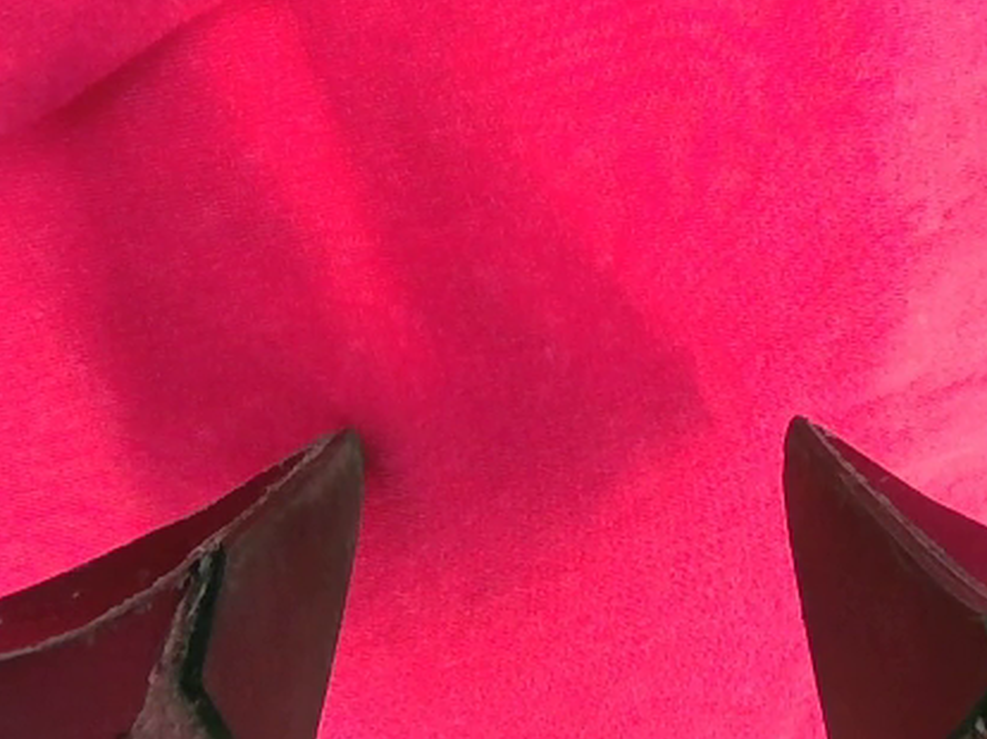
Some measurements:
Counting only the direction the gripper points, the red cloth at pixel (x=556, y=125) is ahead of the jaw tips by 3.3 cm.
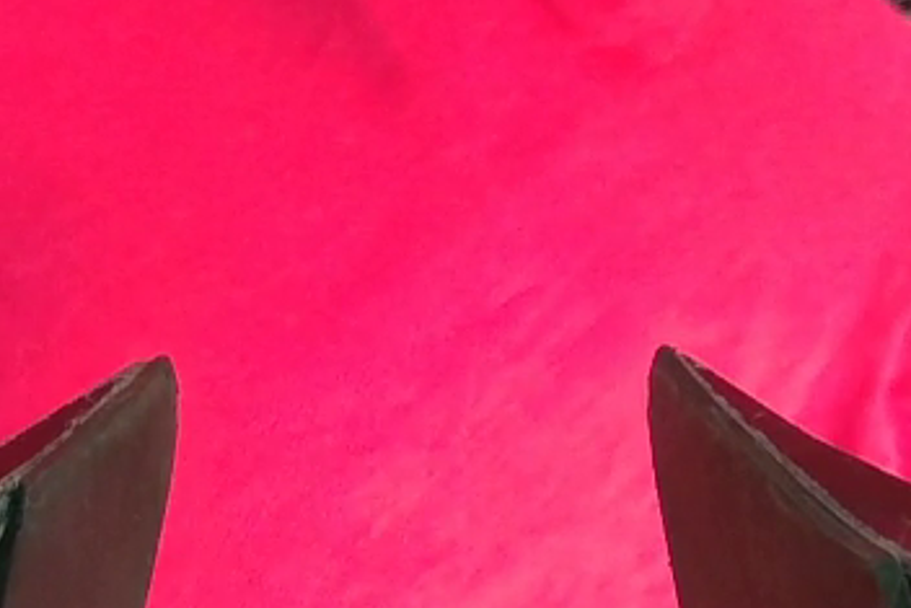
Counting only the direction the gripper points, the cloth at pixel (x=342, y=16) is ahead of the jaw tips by 8.5 cm.
